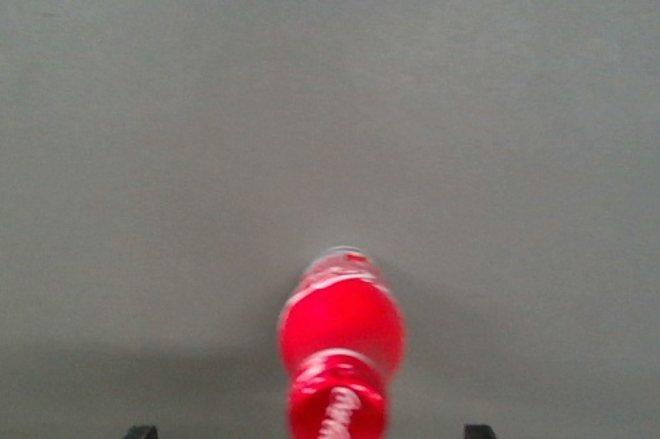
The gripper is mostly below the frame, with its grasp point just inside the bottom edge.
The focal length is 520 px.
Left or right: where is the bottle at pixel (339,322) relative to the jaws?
right

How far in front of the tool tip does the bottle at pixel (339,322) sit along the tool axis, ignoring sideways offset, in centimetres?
roughly 2.5 cm

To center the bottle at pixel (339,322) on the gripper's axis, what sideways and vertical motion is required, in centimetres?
right by 1.0 cm / up by 2.8 cm

